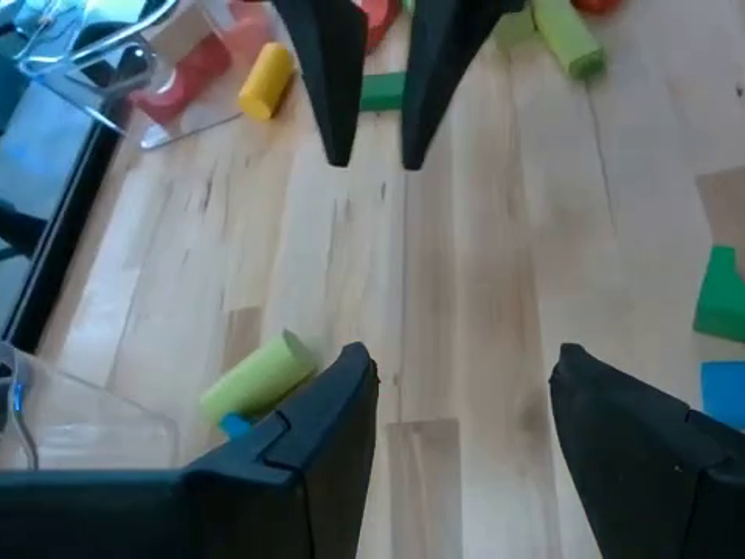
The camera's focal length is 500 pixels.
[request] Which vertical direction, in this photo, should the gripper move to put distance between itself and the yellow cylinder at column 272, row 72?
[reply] down
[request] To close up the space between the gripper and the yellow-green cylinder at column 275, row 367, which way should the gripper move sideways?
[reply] left
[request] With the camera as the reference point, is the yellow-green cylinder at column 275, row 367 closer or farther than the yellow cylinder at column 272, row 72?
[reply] closer
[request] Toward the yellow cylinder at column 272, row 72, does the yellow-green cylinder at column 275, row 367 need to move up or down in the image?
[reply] up
